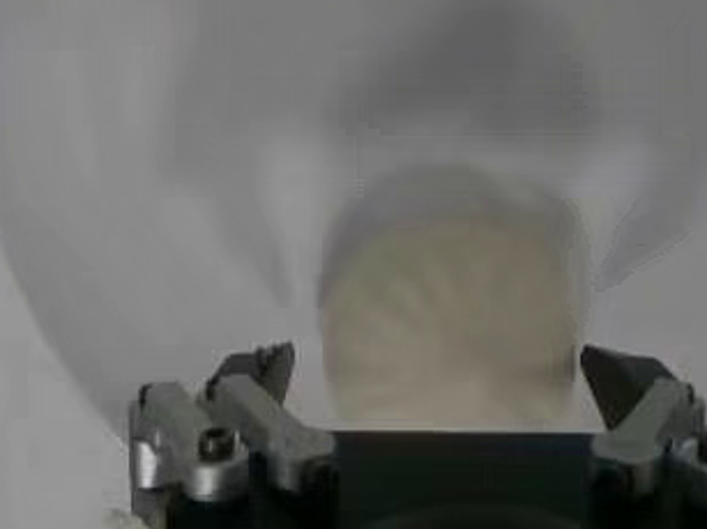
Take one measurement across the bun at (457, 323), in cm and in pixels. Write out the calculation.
Physical size: about 8.0 cm
Endpoints: (325, 323), (579, 323)
Apparent size = 579 - 325 = 254 px
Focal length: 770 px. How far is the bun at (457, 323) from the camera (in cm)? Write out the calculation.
Depth = focal length * physical size / apparent size = 770 * 8.0 / 254 = 24.3 cm
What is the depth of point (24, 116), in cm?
22.6
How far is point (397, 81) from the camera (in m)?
0.243
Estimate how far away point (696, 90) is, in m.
0.249
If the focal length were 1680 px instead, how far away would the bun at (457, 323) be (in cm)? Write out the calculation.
Depth = focal length * physical size / apparent size = 1680 * 8.0 / 254 = 52.9 cm
